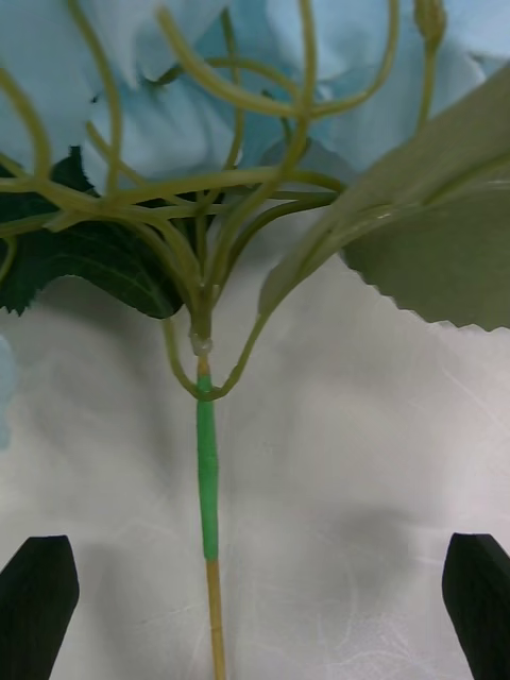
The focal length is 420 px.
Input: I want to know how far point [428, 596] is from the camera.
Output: That's 11.5 cm.
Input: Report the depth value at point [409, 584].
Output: Its depth is about 11.5 cm.
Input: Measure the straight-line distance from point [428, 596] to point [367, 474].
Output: Straight line: 3.8 cm.
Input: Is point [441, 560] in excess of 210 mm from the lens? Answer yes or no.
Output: No
